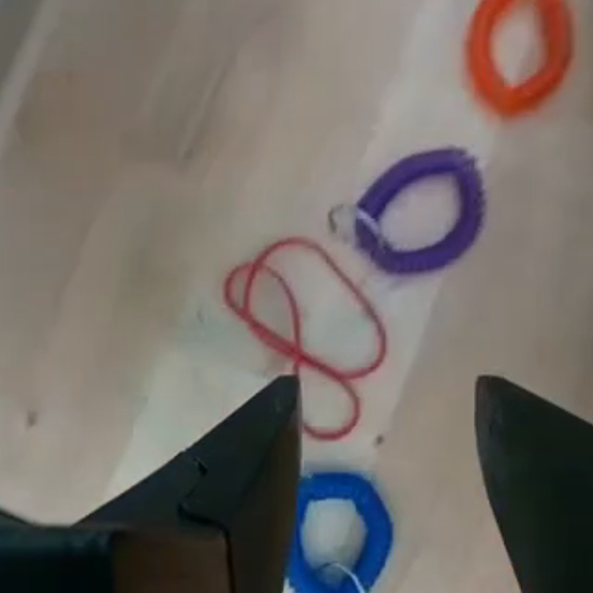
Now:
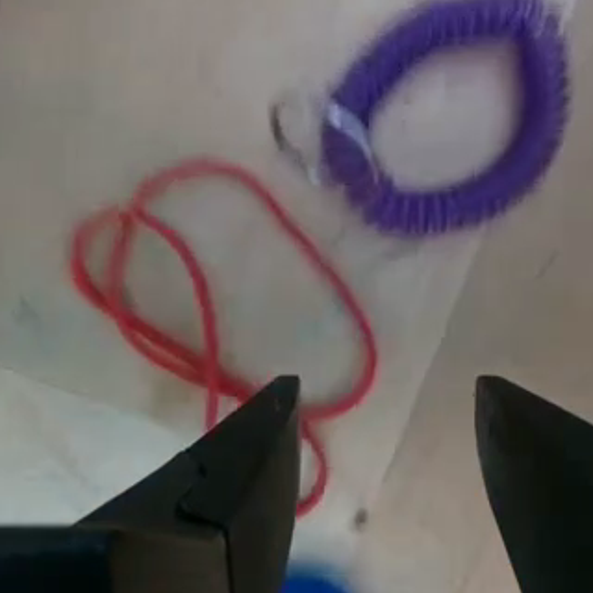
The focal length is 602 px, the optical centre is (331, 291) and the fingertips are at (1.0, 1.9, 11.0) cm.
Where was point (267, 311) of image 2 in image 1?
[327, 318]
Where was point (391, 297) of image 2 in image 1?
[395, 308]
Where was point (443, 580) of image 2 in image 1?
[433, 479]
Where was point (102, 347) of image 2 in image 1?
[239, 338]
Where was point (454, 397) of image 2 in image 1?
[435, 365]
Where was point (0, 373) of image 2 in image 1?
[182, 355]
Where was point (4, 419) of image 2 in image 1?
[181, 381]
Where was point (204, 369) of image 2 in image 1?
[293, 350]
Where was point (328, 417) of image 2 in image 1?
[360, 377]
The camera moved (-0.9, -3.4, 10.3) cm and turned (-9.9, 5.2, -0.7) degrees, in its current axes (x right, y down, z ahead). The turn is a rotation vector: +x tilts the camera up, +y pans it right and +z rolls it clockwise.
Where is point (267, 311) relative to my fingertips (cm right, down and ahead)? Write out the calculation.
Match in image 1: (327, 318)
Lens distortion: small
With the camera's turn undone = (327, 318) rotated by (9.9, -5.2, 0.7) degrees = (272, 213)
Shift in y = 213 - 311 = -98 px
Pixels from centre = 213 - 291 = -78 px
Depth = (focal length * move down - pixels from centre * move ahead) / shift = (602 * (-3.4) - (-78) * 10.3) / (-98) = (-2046.8 - (-803.4)) / (-98) = -1243.4 / (-98) = 12.7 cm
Right of the camera = (x - centre x) * depth / focal length = (267 - 331) * 12.7 / 602 = -1.4 cm
Down from the camera = (y - centre y) * depth / focal length = (311 - 291) * 12.7 / 602 = 0.4 cm
Offset = (right, down, depth) - fingertips = (-1.4, 0.4, 12.7) - (1.0, 1.9, 11.0) = (-2.4, -1.5, 1.7) cm
If I closed now, would that point be between the fingertips? no
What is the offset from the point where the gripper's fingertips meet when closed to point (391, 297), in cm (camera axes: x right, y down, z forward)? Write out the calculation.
Match in image 1: (395, 308)
Lens distortion: small
With the camera's turn undone = (395, 308) rotated by (9.9, -5.2, 0.7) degrees = (341, 204)
Shift in y = 204 - 297 = -93 px
Pixels from centre = 204 - 291 = -87 px
Depth = (focal length * move down - pixels from centre * move ahead) / shift = (602 * (-3.4) - (-87) * 10.3) / (-93) = (-2046.8 - (-896.1)) / (-93) = -1150.7 / (-93) = 12.4 cm
Right of the camera = (x - centre x) * depth / focal length = (391 - 331) * 12.4 / 602 = 1.2 cm
Down from the camera = (y - centre y) * depth / focal length = (297 - 291) * 12.4 / 602 = 0.1 cm
Offset = (right, down, depth) - fingertips = (1.2, 0.1, 12.4) - (1.0, 1.9, 11.0) = (0.2, -1.8, 1.4) cm
If I closed now, would that point be between the fingertips? no
